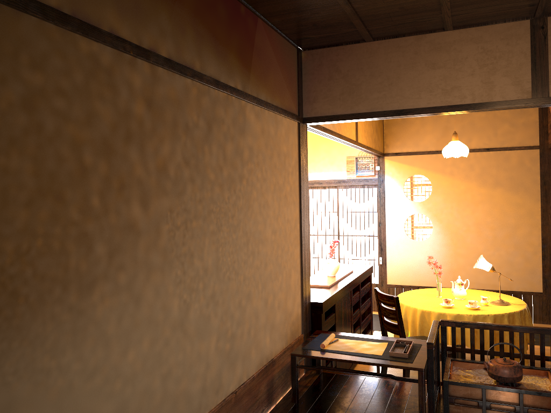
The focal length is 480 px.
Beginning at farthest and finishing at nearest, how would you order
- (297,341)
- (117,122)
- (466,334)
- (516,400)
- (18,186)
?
1. (466,334)
2. (297,341)
3. (516,400)
4. (117,122)
5. (18,186)

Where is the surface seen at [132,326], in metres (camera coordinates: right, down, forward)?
(-0.58, 0.54, 1.91)

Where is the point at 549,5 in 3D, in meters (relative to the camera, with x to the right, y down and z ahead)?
(1.75, -1.20, 3.05)

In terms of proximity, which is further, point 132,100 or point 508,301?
point 508,301

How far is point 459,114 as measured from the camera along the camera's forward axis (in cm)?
706

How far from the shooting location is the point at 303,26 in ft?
11.0

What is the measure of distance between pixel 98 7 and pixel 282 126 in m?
1.87

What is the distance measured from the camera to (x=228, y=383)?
8.71 ft

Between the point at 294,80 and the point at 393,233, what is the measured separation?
4.33 m

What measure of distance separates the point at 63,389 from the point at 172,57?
1.44 meters

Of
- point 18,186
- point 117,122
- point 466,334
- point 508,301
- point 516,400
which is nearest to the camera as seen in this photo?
point 18,186

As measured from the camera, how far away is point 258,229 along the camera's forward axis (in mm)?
3065

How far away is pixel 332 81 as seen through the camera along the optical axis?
379 cm

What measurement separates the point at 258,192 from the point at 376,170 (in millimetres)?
4747

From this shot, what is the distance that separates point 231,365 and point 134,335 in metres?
0.92

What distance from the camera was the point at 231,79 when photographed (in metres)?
2.76

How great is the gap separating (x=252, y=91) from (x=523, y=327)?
2.41m

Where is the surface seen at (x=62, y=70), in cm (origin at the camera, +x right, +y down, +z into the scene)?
(-72, -41, 161)

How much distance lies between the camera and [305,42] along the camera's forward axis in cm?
371

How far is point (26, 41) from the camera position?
1.48 meters

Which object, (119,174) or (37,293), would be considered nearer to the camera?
(37,293)

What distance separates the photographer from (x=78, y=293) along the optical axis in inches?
65.2

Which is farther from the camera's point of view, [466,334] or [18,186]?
[466,334]
